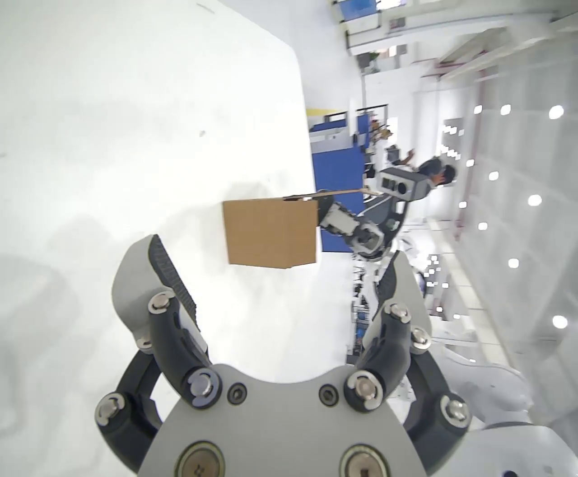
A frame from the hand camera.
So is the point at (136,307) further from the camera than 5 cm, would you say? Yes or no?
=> Yes.
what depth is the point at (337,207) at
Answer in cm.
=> About 35.0 cm from the camera.
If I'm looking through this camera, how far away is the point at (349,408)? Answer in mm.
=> 54 mm, roughly.
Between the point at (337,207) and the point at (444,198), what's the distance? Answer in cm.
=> They're about 720.6 cm apart.
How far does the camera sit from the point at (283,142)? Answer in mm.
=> It's roughly 440 mm from the lens.
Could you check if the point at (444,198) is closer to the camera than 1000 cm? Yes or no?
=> Yes.
